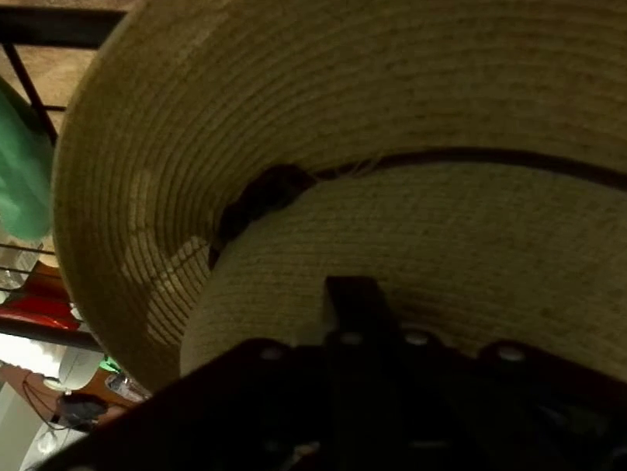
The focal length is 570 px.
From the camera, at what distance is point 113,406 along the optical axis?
1.027 metres

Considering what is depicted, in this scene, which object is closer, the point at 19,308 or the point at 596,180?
the point at 596,180

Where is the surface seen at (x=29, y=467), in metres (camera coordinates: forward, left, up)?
(1.124, 0.596, -0.489)

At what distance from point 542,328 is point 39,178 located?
19.7cm

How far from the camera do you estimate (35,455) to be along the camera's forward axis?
3.721 feet

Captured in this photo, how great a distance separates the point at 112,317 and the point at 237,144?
89 mm

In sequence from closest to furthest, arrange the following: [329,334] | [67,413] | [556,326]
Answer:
[329,334], [556,326], [67,413]

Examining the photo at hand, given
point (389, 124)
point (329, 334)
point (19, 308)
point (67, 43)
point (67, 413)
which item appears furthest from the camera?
point (67, 413)

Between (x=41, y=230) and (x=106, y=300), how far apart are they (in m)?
0.062

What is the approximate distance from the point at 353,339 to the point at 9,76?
0.201 m

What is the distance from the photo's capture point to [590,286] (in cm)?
16.4

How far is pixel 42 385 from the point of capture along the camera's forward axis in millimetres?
1019

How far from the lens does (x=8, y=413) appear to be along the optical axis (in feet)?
8.593

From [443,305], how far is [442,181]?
3.8 centimetres

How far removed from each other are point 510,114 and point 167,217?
118 millimetres

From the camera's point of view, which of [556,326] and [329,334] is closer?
[329,334]

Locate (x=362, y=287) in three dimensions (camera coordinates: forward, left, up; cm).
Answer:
(16.0, -1.3, -1.5)

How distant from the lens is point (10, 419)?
2605 mm

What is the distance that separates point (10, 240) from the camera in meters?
0.520

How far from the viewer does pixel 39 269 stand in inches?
25.69

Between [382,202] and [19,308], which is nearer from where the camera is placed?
[382,202]

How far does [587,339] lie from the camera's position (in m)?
0.160

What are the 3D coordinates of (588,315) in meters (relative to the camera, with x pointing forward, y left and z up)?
(0.161, -0.072, -0.022)
